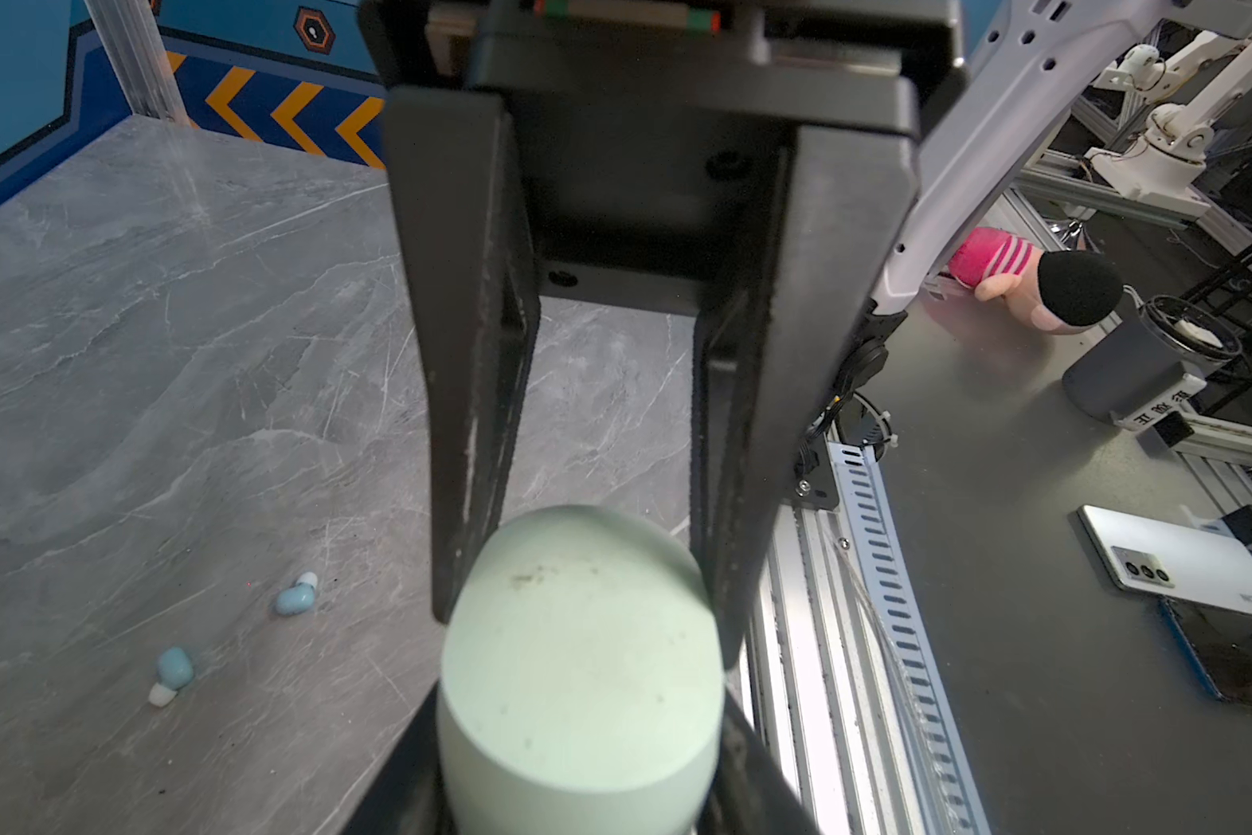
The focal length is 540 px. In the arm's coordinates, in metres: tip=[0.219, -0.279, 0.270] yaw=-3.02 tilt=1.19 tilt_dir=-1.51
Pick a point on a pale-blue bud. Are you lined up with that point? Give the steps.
Pale-blue bud: at (295, 594)
Spot straight below the gripper: (573, 706)
Error right in the picture ≈ -0.136 m
Error up in the picture ≈ 0.109 m
Picture right, in the arm's axes = (cos(yaw), sin(yaw)) = (cos(-3.02), sin(-3.02)) = (-0.993, -0.121)
Picture up, in the arm's axes = (-sin(yaw), cos(yaw)) = (0.121, -0.993)
Move = error right × picture right + error up × picture up = -0.136 × (-0.993, -0.121) + 0.109 × (0.121, -0.993) = (0.148, -0.092) m
New position = tip + move = (0.219, -0.279) + (0.148, -0.092) = (0.367, -0.371) m
Distance to move = √(0.148² + (-0.092)²) = 0.174 m
Lined up (within 0.02 m)? 0.174 ≥ 0.02, so no
